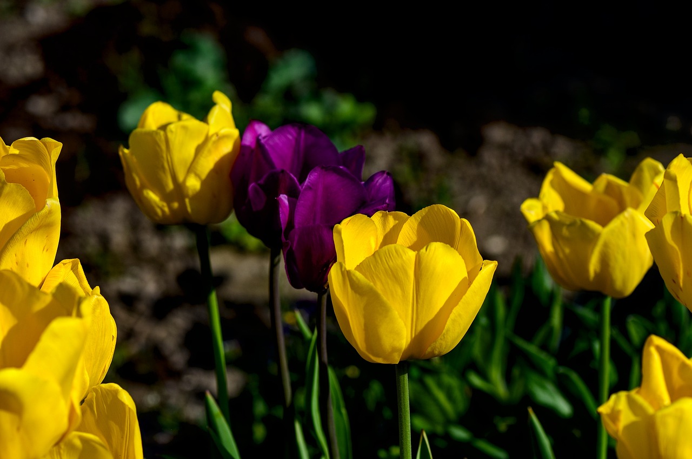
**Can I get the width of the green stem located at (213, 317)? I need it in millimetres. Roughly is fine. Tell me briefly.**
The width of the green stem located at (213, 317) is 5 millimeters.

